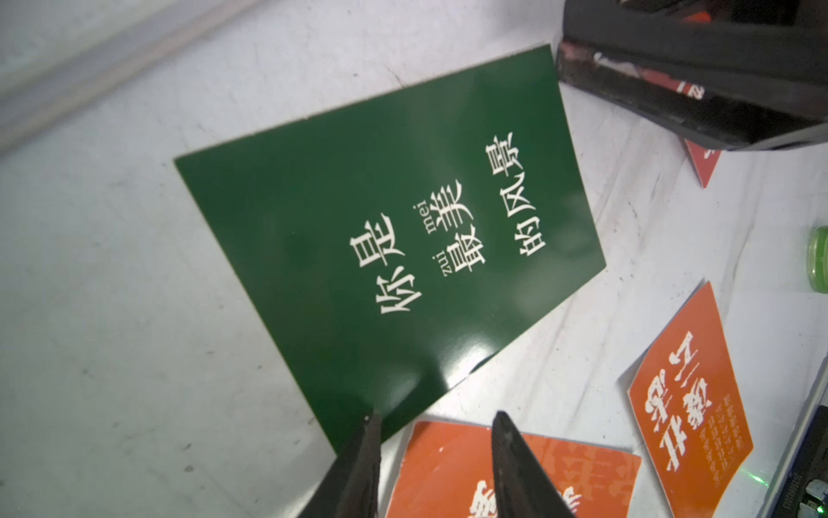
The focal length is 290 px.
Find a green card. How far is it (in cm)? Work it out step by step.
Position in the image: (398, 216)
Edges: (361, 102), (449, 388)
Size in pixels = √((449 − 361)² + (388 − 102)²) = 299 px
Actual size ≈ 9.9 cm
Depth = focal length × actual size / size in pixels = 290 × 9.9 / 299 = 9.6 cm
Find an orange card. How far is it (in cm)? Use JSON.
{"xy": [685, 400], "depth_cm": 18.4}
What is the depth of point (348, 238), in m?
0.093
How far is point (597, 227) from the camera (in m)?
0.143
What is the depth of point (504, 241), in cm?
11.9
